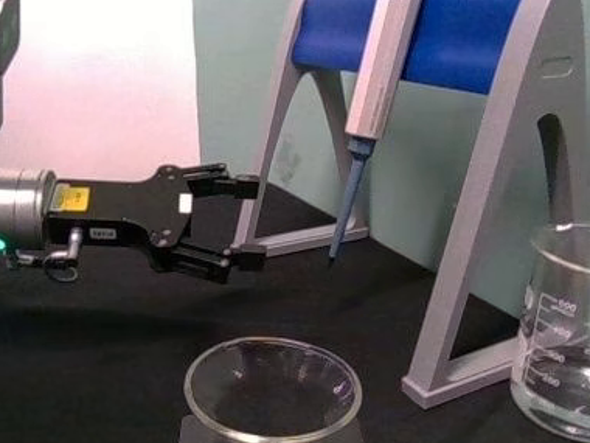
1. I want to know how far the surface at (221,215) is from the camera. [meters] Just the number.
0.791
2. How much further from the camera does the surface at (334,216) appear to be than the surface at (446,327)? [meters] Just the number.
0.379
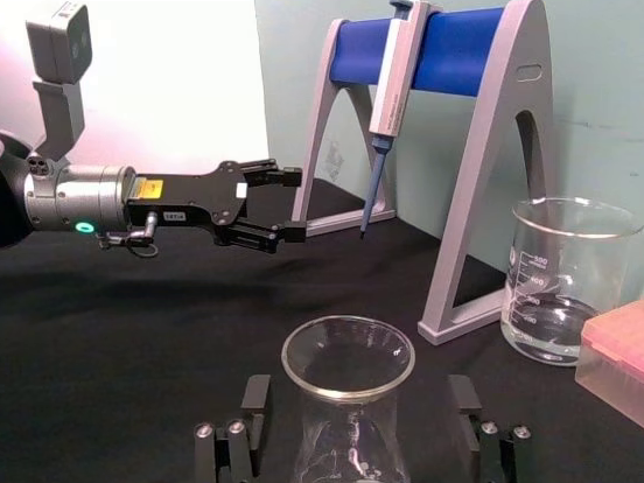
3. I want to know how far the surface at (636,445) is from the camera. [meters] Just the number.
0.289
4. How much further from the camera does the surface at (260,284) appear to be than the surface at (555,466)? [meters] Just the number.
0.232
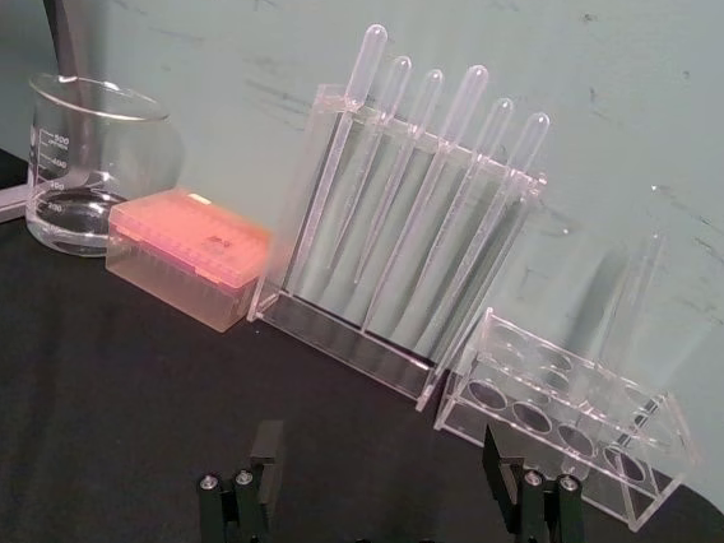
5. I want to know how far the surface at (598,507) is from the camera. [meters] Just the number.
0.352
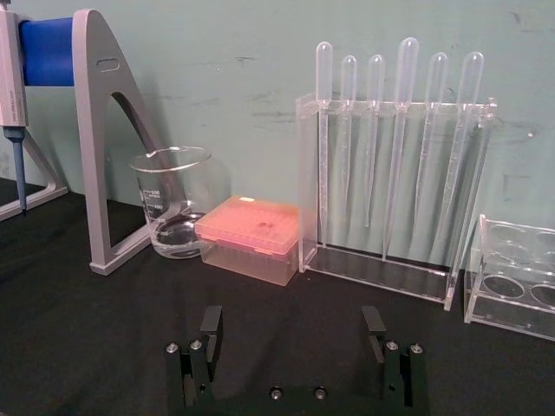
6. I want to know how far the surface at (90,278) is from the camera. [meters] Just the number.
0.390
